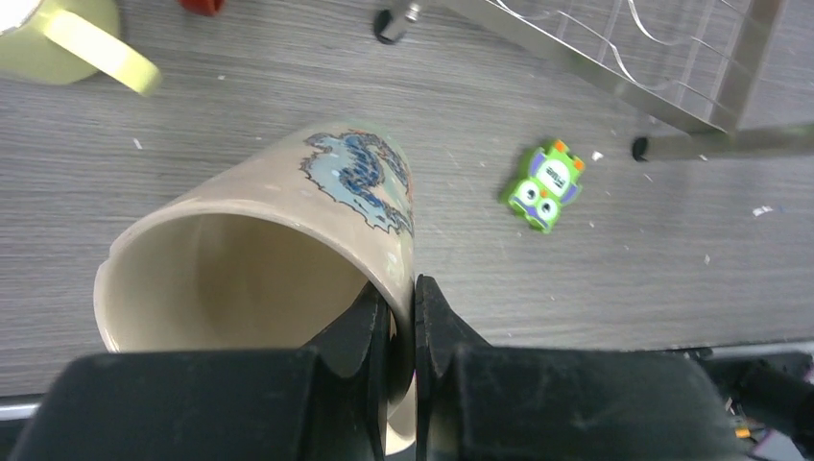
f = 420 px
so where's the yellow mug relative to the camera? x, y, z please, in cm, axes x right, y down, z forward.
-14.5, -7.9, 17.2
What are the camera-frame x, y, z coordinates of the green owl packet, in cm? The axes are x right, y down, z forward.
11.4, -3.4, 34.4
